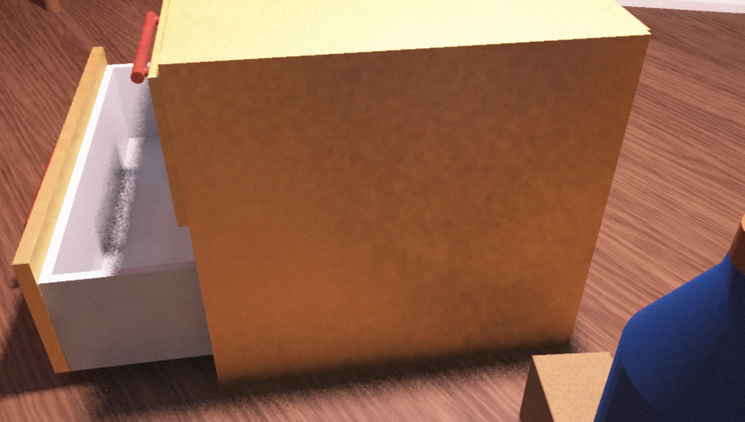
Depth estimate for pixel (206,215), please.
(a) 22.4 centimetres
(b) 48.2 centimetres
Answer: b
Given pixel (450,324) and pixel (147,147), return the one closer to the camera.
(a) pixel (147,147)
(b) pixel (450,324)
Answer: b
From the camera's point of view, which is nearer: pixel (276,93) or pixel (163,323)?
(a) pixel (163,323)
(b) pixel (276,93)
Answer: b
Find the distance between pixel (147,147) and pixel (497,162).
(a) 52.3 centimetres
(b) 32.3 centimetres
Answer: a
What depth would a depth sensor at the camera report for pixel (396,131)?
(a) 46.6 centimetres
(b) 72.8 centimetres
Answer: a
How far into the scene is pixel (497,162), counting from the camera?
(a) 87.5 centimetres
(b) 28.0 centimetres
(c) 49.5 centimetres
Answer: c
